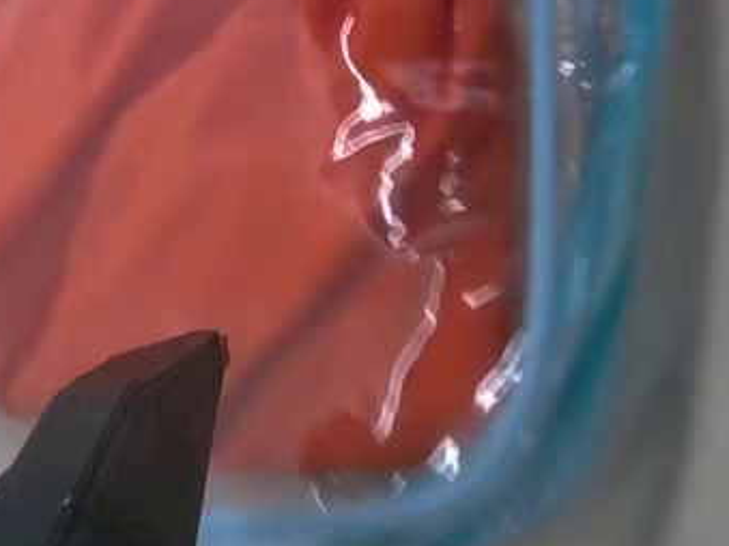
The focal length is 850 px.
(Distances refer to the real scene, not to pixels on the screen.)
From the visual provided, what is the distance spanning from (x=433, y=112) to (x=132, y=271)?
2.17 inches

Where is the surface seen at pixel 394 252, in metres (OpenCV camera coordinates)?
(0.005, -0.003, 0.124)

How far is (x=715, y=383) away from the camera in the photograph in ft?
0.407

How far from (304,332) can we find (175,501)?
0.160 ft

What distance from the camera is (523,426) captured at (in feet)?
0.368

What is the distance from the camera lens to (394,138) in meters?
0.128

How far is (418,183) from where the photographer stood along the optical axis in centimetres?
12.5

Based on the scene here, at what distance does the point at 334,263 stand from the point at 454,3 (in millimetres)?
44

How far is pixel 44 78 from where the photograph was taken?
152 mm

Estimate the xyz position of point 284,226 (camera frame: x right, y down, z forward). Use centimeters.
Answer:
(-1.2, -0.7, 13.1)

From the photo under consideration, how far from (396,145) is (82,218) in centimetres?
5.7

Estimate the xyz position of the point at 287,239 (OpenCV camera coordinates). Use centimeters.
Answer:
(-1.2, -0.5, 13.0)

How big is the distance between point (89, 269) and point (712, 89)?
0.109m

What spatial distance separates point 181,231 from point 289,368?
29mm

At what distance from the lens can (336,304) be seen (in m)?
0.126

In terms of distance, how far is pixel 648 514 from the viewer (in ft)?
0.403

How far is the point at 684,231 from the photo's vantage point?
0.433 feet

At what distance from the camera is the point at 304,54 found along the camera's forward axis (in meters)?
0.138
